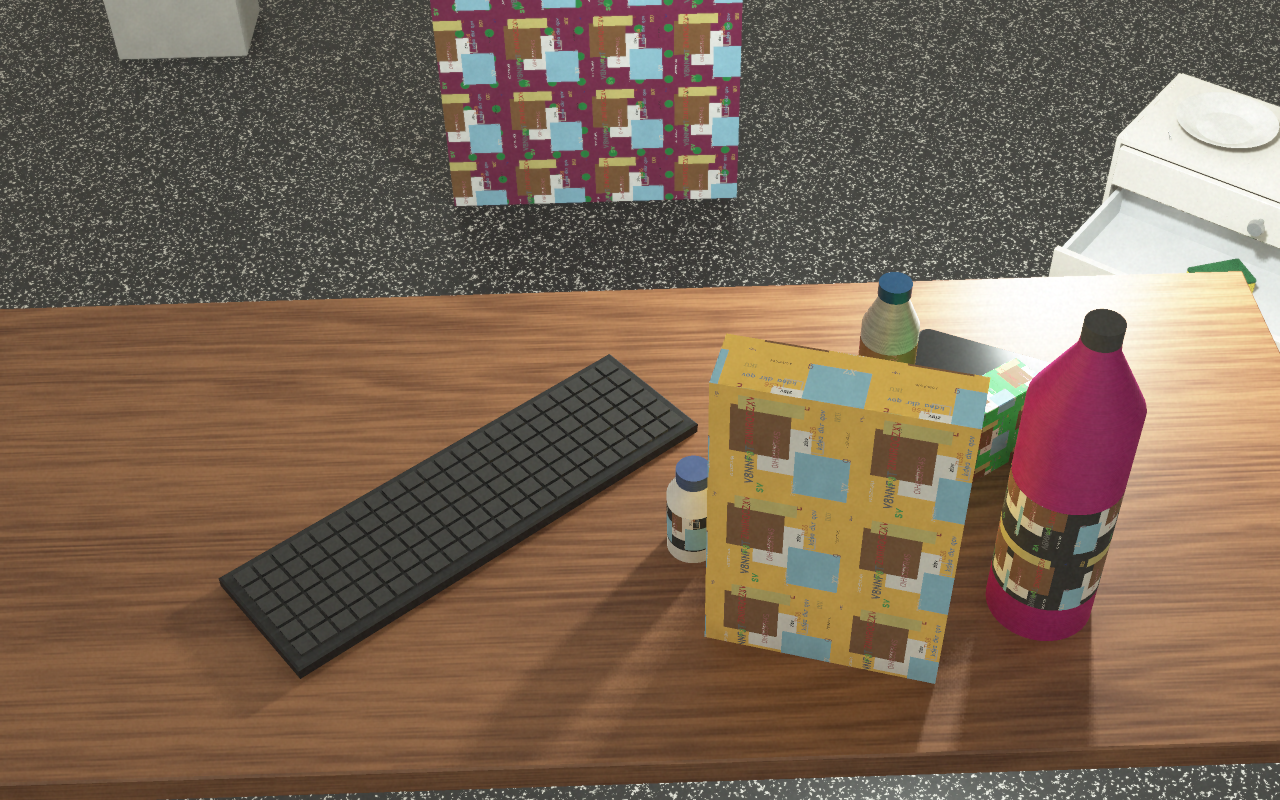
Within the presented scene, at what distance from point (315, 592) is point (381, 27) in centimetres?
265.4

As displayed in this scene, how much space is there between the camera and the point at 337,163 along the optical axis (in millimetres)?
3387

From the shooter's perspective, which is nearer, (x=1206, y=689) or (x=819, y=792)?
(x=1206, y=689)

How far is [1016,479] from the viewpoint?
1.245 meters

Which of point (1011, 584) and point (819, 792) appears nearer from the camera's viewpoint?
point (1011, 584)

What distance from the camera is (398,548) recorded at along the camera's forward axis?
4.569 ft

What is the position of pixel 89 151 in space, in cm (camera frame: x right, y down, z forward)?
(-117.5, -53.0, 343.4)

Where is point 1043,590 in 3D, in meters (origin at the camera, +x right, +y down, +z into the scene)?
(0.323, 0.152, 1.288)

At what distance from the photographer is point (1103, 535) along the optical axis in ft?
4.104

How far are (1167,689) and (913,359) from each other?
0.365m

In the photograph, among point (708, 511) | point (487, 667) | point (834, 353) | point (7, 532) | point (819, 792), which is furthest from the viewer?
point (819, 792)

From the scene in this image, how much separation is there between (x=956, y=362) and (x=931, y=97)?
6.850 feet

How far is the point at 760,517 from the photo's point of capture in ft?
4.001

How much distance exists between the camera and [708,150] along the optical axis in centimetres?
318.9

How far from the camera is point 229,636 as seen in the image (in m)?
1.348

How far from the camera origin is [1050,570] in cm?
127.0

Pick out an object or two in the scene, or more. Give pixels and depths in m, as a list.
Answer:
- bottle (1066, 484): 1.203 m
- keyboard (452, 513): 1.421 m

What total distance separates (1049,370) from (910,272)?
6.335 ft
